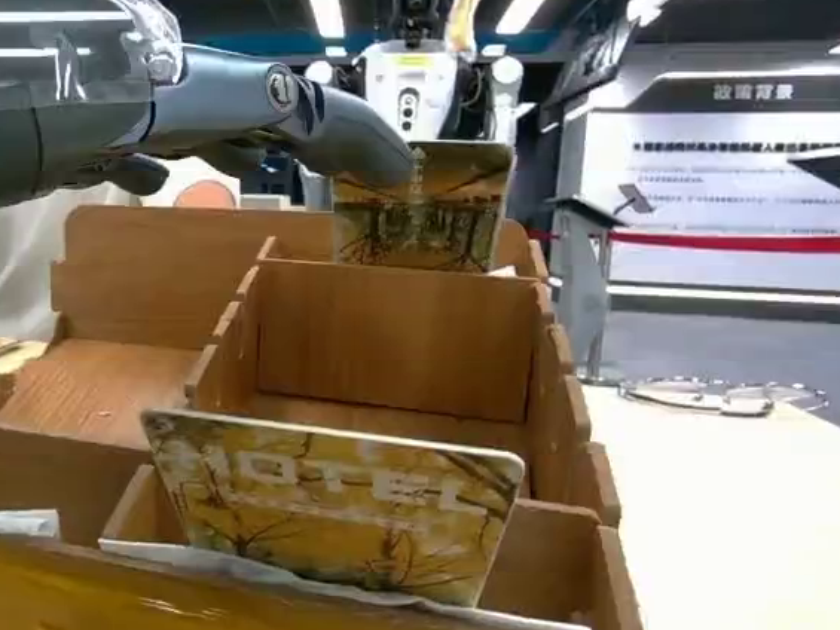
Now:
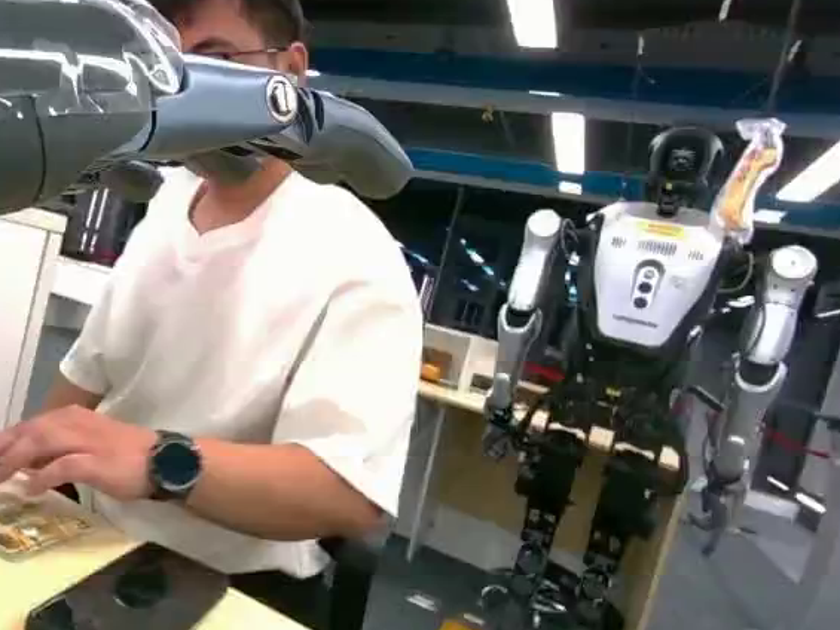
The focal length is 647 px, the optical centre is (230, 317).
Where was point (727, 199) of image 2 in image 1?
[454, 26]
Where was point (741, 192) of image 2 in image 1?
[462, 18]
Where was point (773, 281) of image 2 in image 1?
[496, 88]
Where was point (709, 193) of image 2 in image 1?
[441, 24]
